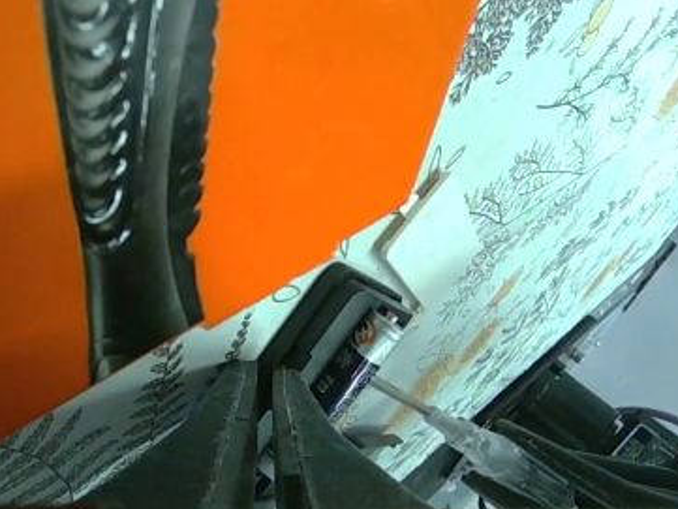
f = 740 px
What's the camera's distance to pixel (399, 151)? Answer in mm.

The z-distance from the camera to pixel (399, 151) is 83 mm.

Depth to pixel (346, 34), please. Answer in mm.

Pixel (346, 34) appears at a camera distance of 65 mm.

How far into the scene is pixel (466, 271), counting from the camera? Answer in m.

From where the picture was taken, pixel (466, 271) is about 0.236 m away.

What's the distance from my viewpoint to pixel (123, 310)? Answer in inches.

Pixel (123, 310) appears at a camera distance of 2.4 in.

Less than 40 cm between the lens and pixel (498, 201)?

Yes.

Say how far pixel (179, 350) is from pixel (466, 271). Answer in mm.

In the real scene, pixel (179, 350) and pixel (466, 271) are separated by 132 mm, point to point.

